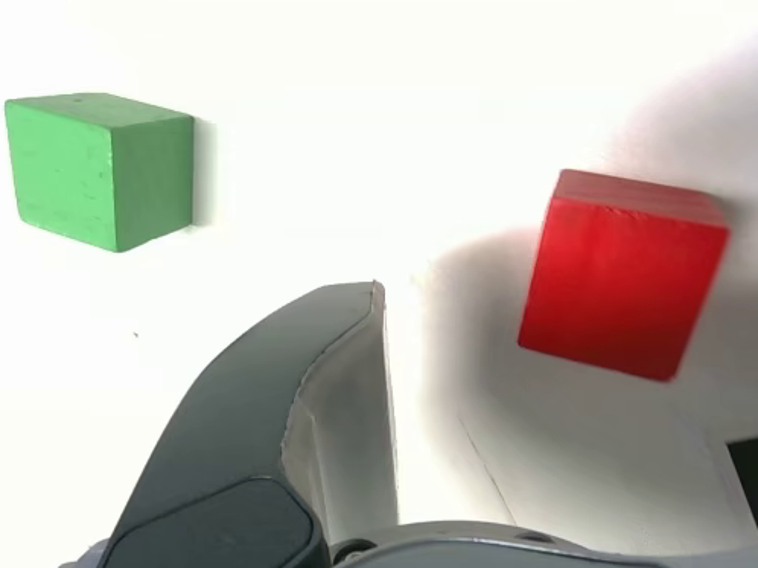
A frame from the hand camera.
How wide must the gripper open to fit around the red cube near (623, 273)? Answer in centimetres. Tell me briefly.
4.0 cm or so.
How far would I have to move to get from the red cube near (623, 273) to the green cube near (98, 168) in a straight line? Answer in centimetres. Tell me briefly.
Somewhere around 15.2 cm.
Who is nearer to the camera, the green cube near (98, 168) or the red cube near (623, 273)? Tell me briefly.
The red cube, I think.
